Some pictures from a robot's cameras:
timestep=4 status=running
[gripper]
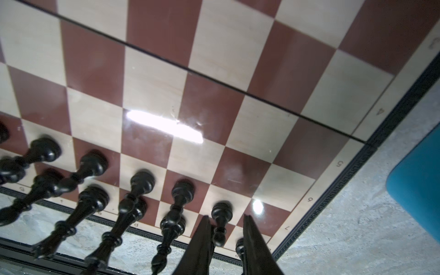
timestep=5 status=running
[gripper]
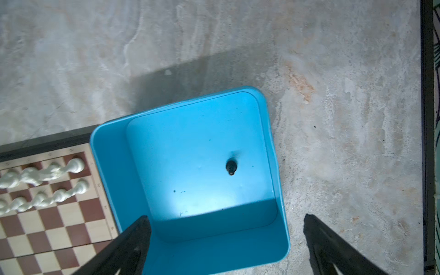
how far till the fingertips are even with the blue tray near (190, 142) approx. 12.4 cm
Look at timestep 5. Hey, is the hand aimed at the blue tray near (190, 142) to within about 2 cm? no
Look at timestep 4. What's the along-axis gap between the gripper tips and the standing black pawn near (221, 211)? approx. 1.5 cm
